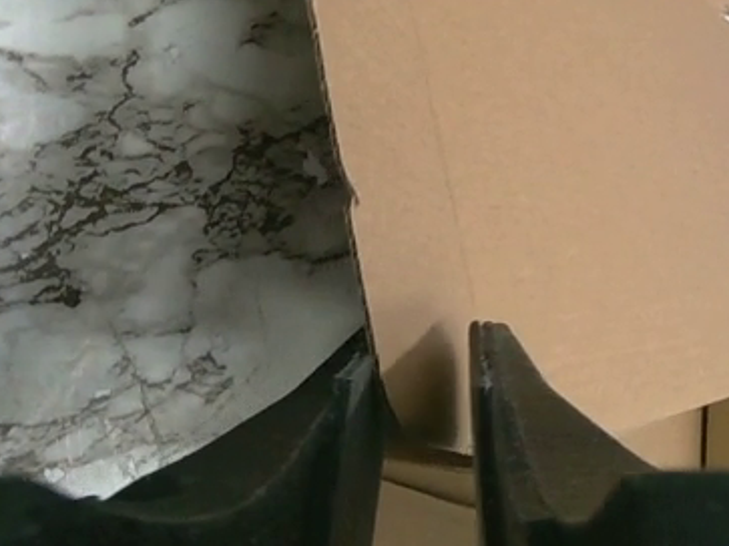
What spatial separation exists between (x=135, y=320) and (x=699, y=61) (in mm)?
259

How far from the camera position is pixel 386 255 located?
5.55 inches

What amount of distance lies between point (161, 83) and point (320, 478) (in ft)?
0.382

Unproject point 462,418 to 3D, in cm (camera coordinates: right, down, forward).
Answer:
(1.9, 2.8, 14.9)

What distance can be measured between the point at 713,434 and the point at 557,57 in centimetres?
23.4

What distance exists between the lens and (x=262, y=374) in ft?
0.650

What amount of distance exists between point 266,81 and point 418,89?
1.86 inches

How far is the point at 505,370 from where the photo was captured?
11.3 centimetres

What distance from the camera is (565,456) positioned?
0.082 meters

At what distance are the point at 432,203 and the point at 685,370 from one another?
129 millimetres

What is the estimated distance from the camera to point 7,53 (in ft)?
0.503

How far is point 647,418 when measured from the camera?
0.217 metres

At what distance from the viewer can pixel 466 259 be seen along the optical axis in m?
0.173

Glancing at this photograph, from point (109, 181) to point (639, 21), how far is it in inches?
8.23

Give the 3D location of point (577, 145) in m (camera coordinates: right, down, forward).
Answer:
(0.063, -0.038, 0.225)

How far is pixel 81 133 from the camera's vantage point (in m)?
0.164

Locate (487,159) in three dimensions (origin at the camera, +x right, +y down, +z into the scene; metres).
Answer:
(0.030, -0.028, 0.192)

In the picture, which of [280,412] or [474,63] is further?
[474,63]

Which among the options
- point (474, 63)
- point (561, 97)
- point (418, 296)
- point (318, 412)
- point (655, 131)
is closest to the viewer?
point (318, 412)

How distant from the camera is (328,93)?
0.455 feet

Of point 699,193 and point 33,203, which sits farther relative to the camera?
point 699,193

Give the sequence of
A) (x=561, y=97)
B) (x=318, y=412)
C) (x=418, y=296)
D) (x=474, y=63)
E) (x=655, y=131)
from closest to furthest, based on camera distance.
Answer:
(x=318, y=412) < (x=418, y=296) < (x=474, y=63) < (x=561, y=97) < (x=655, y=131)
